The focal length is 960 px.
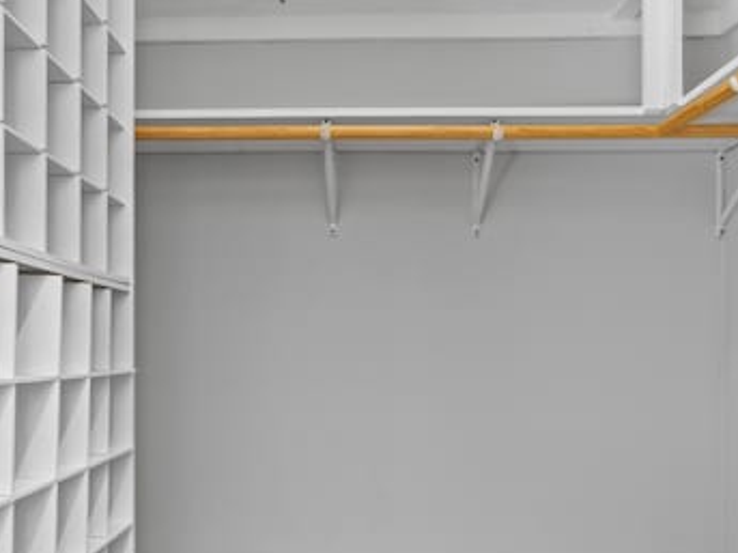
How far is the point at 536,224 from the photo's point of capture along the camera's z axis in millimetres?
2905

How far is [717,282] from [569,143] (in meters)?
0.61

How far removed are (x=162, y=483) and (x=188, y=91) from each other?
1.19 m

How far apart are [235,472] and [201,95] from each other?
1144 mm

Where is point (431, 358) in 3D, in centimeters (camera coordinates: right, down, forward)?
(19, 25, 289)

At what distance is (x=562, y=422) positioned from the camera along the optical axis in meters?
2.87

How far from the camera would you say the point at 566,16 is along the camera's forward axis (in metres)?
2.88

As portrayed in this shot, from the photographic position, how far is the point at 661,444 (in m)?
2.85

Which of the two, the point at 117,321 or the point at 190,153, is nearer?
the point at 117,321

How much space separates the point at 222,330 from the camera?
289cm

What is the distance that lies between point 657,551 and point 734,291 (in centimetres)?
80

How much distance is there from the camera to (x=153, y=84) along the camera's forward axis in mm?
2925

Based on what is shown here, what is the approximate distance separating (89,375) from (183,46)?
134 cm

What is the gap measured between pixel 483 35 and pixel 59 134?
1.45m

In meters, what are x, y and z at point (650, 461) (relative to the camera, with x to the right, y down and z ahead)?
(0.84, 0.55, 2.85)

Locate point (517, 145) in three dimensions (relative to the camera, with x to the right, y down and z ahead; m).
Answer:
(0.44, -0.38, 2.86)

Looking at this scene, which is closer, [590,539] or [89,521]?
[89,521]

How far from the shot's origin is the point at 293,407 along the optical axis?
2.88m

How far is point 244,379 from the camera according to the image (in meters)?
2.88

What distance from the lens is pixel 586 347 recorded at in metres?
2.88

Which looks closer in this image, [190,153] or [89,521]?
[89,521]
